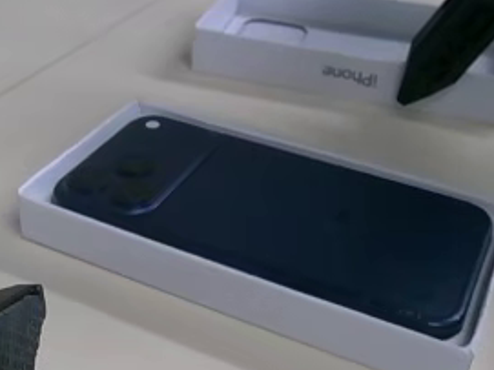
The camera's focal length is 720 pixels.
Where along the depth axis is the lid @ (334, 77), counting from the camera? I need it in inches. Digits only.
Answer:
15.4
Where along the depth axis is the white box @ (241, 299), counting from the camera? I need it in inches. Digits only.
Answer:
9.7
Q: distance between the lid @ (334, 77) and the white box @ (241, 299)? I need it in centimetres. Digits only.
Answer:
18.9
